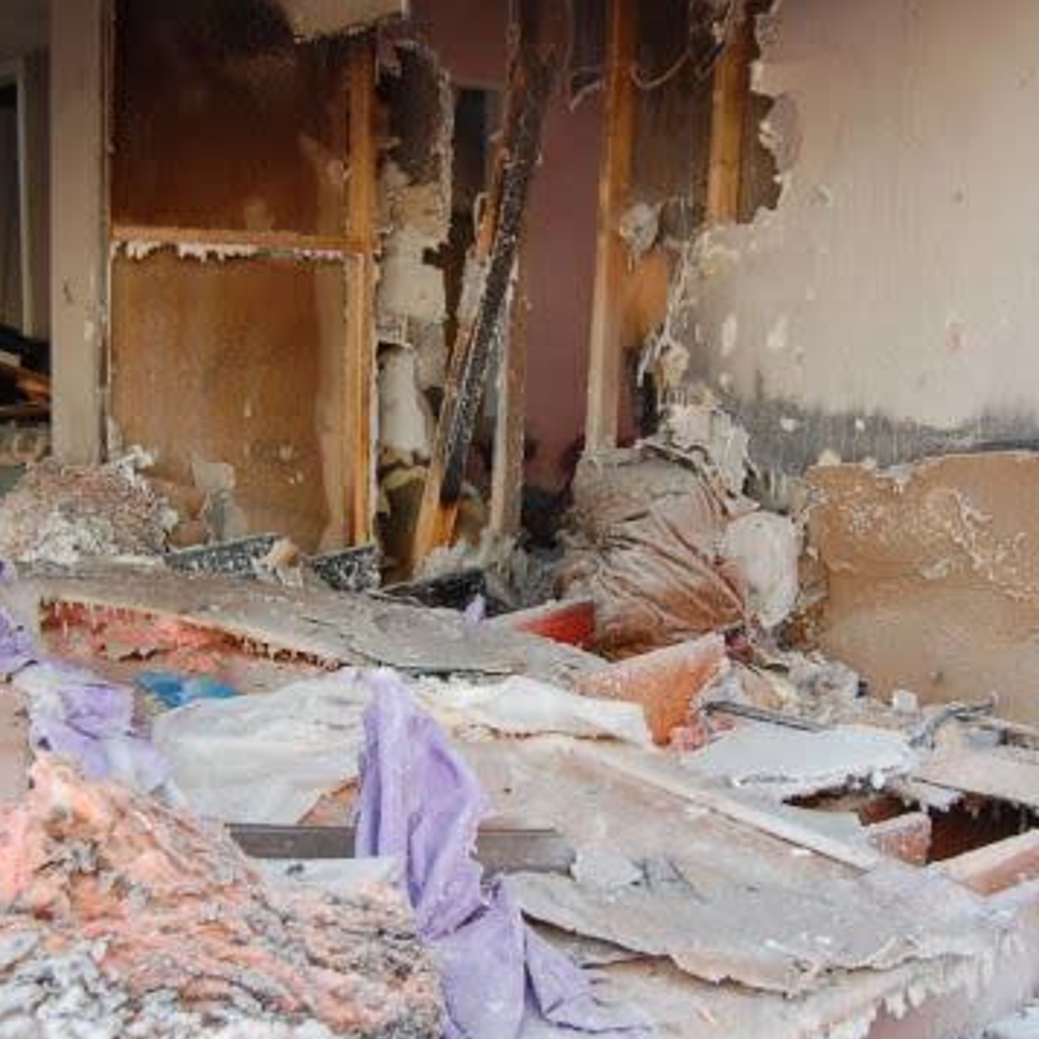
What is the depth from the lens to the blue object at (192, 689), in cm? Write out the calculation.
Edge pixels: (138, 688), (236, 693)
Actual size parallel to the image plane ≈ 24.9 cm
Size in the image = √((236 - 138)² + (693 - 688)²) = 98 px
Focal length ≈ 1620 px
Depth = focal length · actual size / size in the image = 1620 · 24.9 / 98 = 411.6 cm
